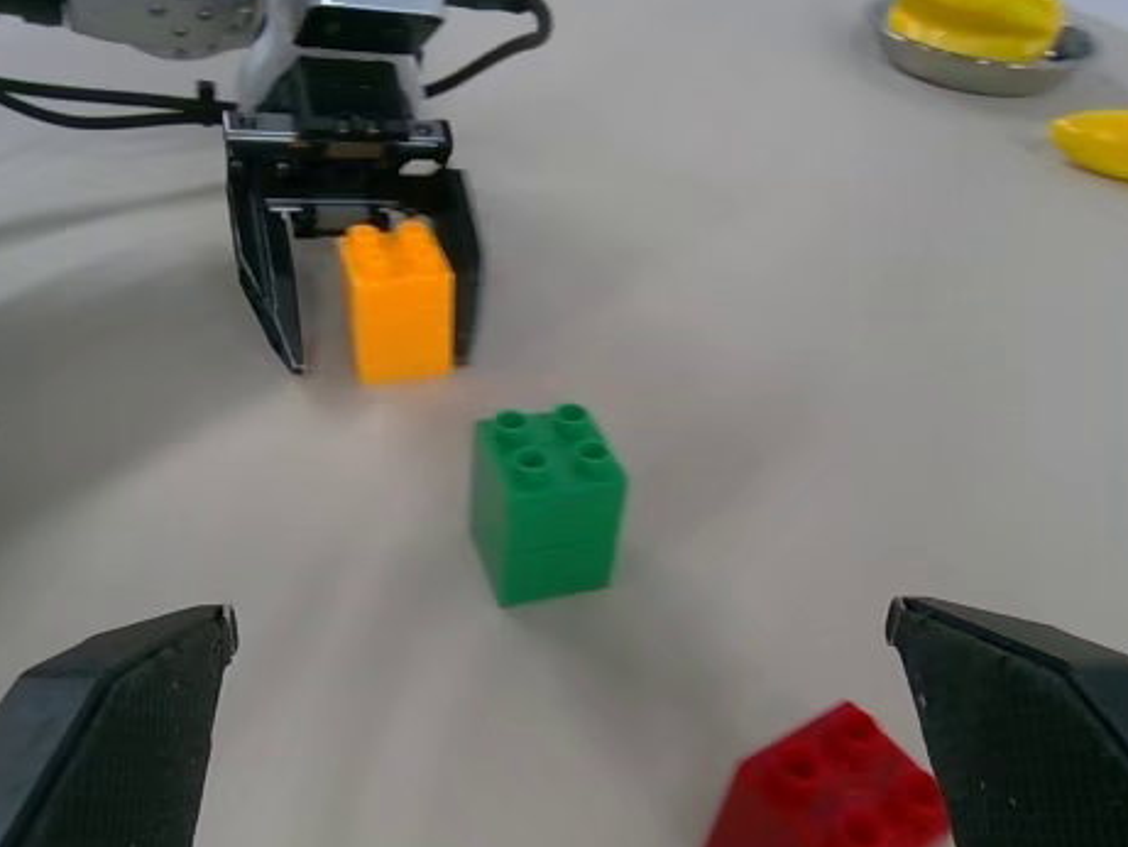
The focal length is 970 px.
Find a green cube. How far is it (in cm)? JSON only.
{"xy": [549, 485], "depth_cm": 23.3}
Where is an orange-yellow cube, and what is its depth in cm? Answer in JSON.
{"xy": [397, 272], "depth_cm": 29.9}
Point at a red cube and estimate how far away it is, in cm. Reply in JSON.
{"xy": [833, 816], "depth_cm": 17.1}
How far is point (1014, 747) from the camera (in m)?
0.080
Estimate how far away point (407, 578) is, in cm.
26.7
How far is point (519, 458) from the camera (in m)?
0.236
